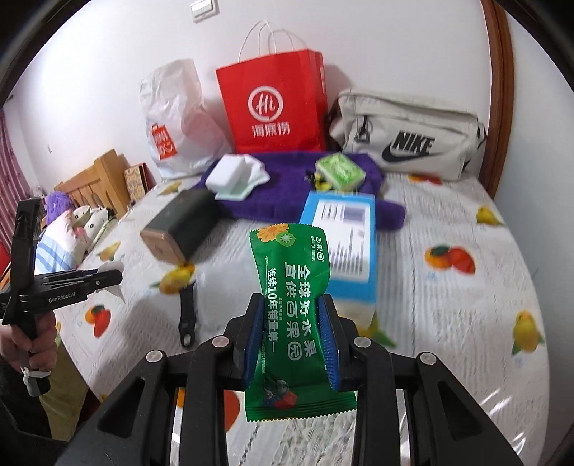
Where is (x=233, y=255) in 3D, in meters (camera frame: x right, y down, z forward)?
(-0.084, 0.017, 0.309)

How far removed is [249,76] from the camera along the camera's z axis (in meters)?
0.379

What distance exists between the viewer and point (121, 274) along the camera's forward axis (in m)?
0.216

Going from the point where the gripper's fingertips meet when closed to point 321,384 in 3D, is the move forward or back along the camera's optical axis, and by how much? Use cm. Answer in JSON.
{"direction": "back", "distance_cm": 3.8}

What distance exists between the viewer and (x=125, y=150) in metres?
0.746

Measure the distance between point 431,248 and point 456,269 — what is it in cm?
4.8

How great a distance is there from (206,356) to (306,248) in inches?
3.52

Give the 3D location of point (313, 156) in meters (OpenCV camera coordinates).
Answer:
(0.048, -0.191, 0.457)

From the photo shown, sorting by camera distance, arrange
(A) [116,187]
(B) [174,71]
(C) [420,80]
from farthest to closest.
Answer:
(A) [116,187] → (C) [420,80] → (B) [174,71]

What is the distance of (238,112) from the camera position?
1.478ft

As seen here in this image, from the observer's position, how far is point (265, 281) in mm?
122

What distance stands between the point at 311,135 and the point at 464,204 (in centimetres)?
35.4

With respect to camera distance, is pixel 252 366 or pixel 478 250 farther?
pixel 478 250

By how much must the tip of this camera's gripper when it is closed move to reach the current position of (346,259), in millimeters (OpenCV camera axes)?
(49, -22, 71)

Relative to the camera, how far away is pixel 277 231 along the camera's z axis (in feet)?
0.470

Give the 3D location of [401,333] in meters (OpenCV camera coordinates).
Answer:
(0.112, 0.091, 0.193)

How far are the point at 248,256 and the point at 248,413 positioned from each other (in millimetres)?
235

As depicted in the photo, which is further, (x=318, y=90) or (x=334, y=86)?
(x=334, y=86)

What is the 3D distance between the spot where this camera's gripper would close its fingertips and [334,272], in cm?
7.3

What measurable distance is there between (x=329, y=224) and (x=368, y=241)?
0.154 feet

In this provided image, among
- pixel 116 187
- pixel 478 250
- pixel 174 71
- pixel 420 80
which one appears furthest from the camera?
pixel 116 187

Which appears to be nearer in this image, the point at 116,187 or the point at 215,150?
the point at 215,150

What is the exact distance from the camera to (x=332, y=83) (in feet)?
1.472

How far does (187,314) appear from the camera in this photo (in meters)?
0.238

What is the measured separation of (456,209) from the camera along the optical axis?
1.050 feet

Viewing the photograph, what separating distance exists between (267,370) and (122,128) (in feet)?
3.594

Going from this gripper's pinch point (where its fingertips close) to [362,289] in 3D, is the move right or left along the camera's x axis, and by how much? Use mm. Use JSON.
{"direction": "right", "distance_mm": 59}
